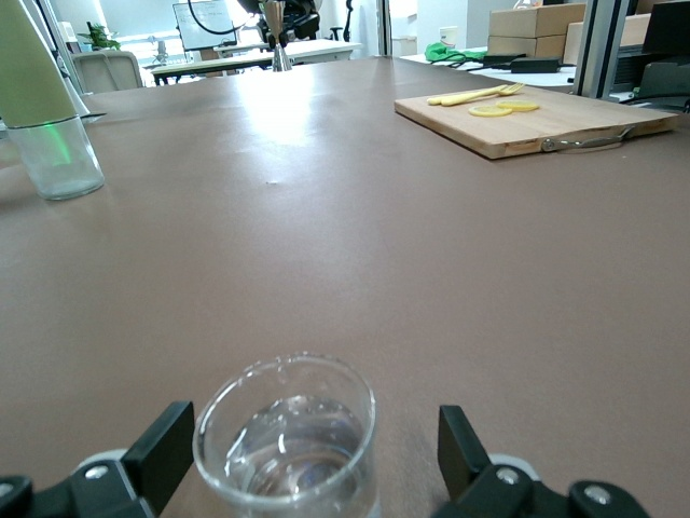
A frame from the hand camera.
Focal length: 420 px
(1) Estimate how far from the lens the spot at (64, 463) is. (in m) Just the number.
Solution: 0.171
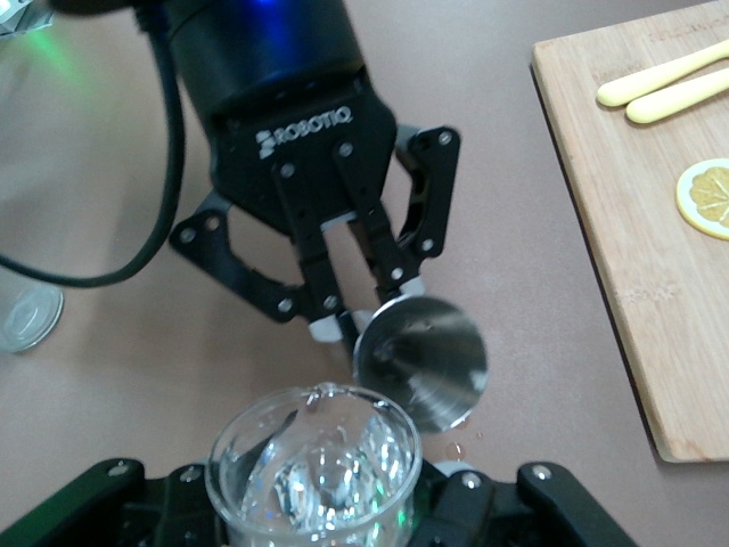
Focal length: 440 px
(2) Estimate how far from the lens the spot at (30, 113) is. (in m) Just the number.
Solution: 0.549
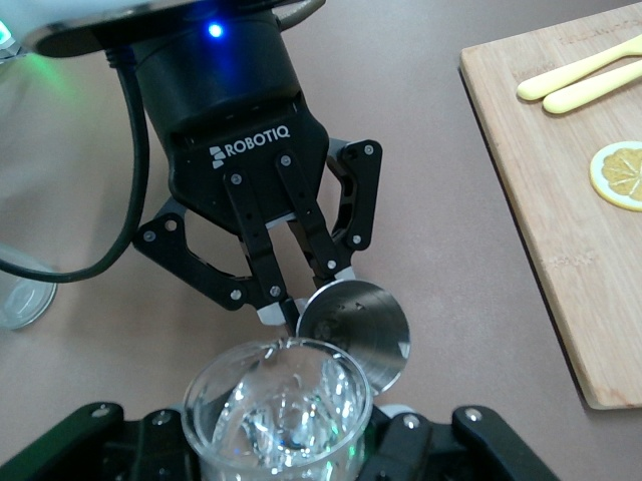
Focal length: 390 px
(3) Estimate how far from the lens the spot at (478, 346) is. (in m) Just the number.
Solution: 0.267
